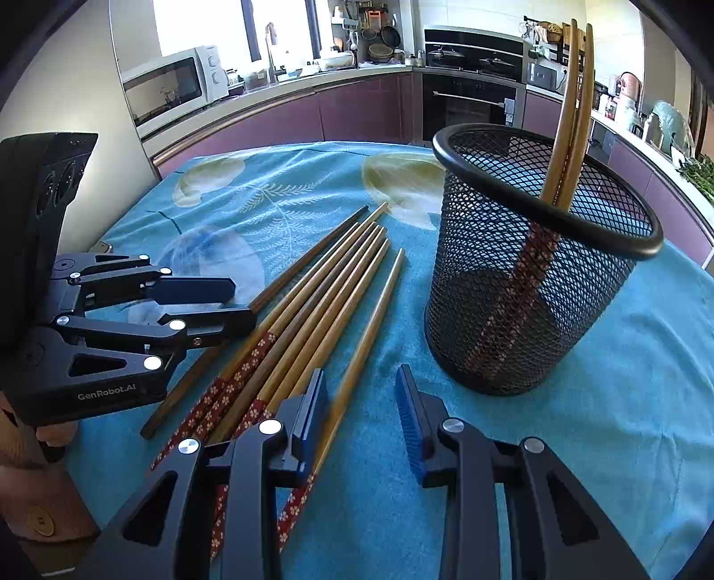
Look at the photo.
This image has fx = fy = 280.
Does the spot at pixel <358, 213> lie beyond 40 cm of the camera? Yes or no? no
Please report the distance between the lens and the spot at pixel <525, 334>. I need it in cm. 8.3 cm
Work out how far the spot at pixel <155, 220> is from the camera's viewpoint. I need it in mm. 265 mm
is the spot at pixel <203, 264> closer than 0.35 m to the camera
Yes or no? yes
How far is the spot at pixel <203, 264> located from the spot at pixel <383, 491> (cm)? 20.2 cm
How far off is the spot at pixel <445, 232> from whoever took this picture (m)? 0.096 m
